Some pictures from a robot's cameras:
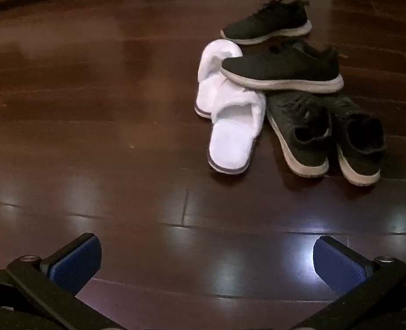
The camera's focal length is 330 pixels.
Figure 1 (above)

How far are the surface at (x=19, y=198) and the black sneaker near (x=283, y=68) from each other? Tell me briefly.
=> Roughly 59.6 cm in a straight line.
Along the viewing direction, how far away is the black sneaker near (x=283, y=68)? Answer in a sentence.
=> It's about 61.6 cm away.
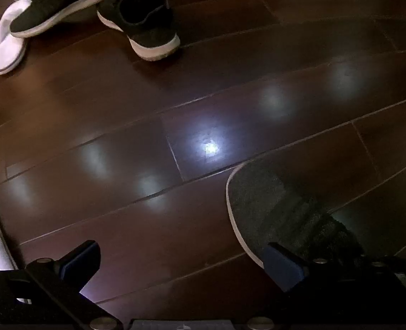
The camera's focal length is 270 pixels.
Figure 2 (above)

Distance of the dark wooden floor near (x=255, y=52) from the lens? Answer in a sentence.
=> Its depth is about 45.5 cm.
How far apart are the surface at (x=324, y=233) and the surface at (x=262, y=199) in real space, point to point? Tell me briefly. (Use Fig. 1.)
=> About 12.4 cm.
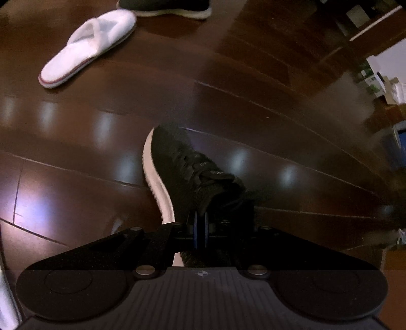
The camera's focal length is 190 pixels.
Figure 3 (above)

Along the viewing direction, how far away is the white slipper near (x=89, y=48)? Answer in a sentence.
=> The white slipper near (x=89, y=48) sits about 26.0 cm away.
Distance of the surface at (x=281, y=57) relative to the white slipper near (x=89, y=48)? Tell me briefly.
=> ~53.9 cm
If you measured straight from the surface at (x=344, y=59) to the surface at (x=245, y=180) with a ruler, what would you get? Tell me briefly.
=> Roughly 124.1 cm in a straight line.
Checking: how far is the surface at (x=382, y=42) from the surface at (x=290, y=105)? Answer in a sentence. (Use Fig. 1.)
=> I'd say 48.8 cm.
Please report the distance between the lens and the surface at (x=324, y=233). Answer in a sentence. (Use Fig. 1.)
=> I'd say 51.8 cm.
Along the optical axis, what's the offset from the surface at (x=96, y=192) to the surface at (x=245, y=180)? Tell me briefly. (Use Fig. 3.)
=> Estimated 9.4 cm.
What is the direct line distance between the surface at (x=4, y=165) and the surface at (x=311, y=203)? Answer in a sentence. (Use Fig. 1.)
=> It's about 65.8 cm.
